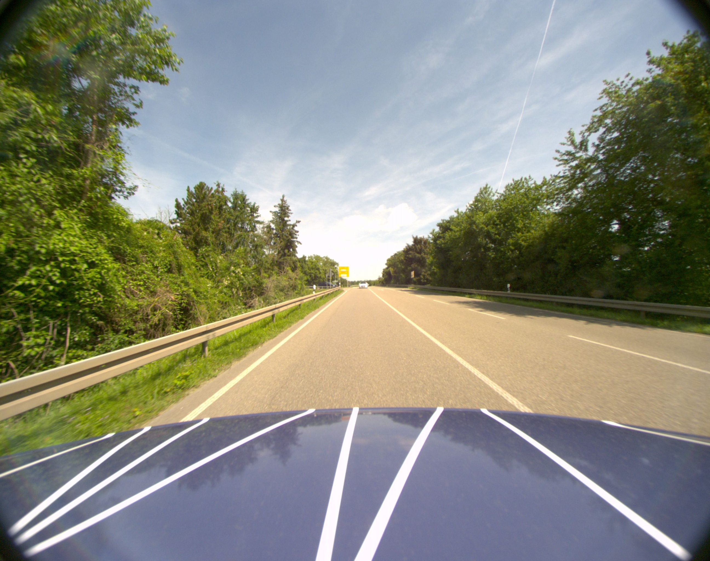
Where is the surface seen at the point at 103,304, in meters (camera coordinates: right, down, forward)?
(-5.88, 0.50, 5.80)

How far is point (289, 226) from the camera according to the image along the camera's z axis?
31.1 m

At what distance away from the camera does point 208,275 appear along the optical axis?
711 inches

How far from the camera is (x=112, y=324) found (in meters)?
7.21

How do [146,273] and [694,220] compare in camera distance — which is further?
[694,220]

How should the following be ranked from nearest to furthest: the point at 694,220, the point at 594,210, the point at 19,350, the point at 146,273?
the point at 19,350
the point at 146,273
the point at 694,220
the point at 594,210

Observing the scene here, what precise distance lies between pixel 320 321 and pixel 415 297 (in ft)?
45.5

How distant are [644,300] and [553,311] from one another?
314 cm

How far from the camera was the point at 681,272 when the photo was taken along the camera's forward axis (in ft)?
31.6

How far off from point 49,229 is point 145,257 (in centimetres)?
395

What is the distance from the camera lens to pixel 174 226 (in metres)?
17.5

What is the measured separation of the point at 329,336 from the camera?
25.0 ft

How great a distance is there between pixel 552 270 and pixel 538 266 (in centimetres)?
144

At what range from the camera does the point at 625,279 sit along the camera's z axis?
11559 mm

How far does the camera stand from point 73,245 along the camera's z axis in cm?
495

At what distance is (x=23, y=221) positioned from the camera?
4.52 metres

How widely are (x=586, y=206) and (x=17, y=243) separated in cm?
2068

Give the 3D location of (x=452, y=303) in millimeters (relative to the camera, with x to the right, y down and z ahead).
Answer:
(6610, 1384, 17213)

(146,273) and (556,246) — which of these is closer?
(146,273)

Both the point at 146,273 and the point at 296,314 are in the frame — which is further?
the point at 296,314

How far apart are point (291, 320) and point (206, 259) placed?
38.3ft

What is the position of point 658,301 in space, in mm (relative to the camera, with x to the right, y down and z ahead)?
(12426, 735, 10252)

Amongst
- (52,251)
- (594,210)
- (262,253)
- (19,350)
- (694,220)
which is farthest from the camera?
(262,253)
